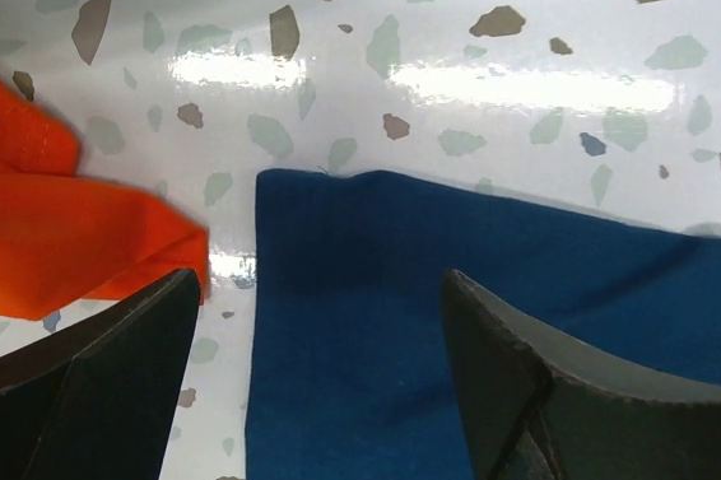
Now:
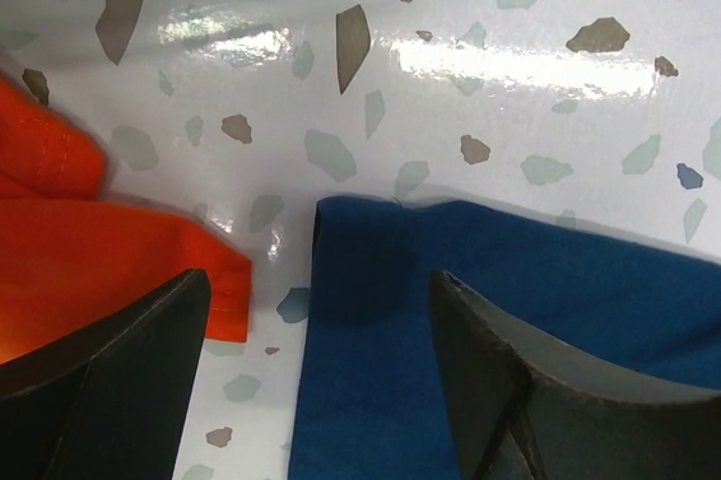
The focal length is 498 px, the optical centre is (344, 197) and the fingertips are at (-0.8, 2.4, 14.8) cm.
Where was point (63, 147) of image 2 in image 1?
[43, 133]
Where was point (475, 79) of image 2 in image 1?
[392, 65]
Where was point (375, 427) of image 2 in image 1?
[321, 385]
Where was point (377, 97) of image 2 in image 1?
[308, 84]
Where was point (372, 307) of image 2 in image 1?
[312, 270]
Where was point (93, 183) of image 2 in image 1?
[70, 165]
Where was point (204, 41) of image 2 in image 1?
[161, 42]
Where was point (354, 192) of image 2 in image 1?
[293, 167]
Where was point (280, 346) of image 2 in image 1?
[235, 310]
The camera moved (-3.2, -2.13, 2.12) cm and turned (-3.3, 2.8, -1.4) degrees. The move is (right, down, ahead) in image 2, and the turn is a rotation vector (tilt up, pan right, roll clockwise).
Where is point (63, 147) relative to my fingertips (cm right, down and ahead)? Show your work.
Match in image 1: (43, 133)
Lens distortion: small
Corrected for the turn = (43, 133) rotated by (3.3, -2.8, 1.4) degrees = (8, 93)
Disparity in x = 8 - 63 = -55 px
Pixels from centre = 8 - 344 = -336 px
Depth = (focal length * move right - pixels from centre * move ahead) / disparity = (498 * (-3.2) - (-336) * 2.12) / (-55) = (-1593.6 - (-712.32)) / (-55) = -881.28 / (-55) = 16.0 cm
Right of the camera = (x - centre x) * depth / focal length = (63 - 344) * 16.0 / 498 = -9.0 cm
Down from the camera = (y - centre y) * depth / focal length = (147 - 197) * 16.0 / 498 = -1.6 cm
Offset = (right, down, depth) - fingertips = (-9.0, -1.6, 16.0) - (-0.8, 2.4, 14.8) = (-8.2, -4.0, 1.2) cm
Is that point where the fingertips would close? no
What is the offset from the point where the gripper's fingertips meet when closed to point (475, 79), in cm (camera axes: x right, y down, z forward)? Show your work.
Match in image 1: (392, 65)
Lens distortion: small
Corrected for the turn = (392, 65) rotated by (3.3, -2.8, 1.4) degrees = (372, 35)
Disparity in x = 372 - 475 = -103 px
Pixels from centre = 372 - 344 = 28 px
Depth = (focal length * move right - pixels from centre * move ahead) / disparity = (498 * (-3.2) - 28 * 2.12) / (-103) = (-1593.6 - 59.36) / (-103) = -1652.96 / (-103) = 16.0 cm
Right of the camera = (x - centre x) * depth / focal length = (475 - 344) * 16.0 / 498 = 4.2 cm
Down from the camera = (y - centre y) * depth / focal length = (79 - 197) * 16.0 / 498 = -3.8 cm
Offset = (right, down, depth) - fingertips = (4.2, -3.8, 16.0) - (-0.8, 2.4, 14.8) = (5.0, -6.2, 1.2) cm
Is that point where the fingertips would close? no
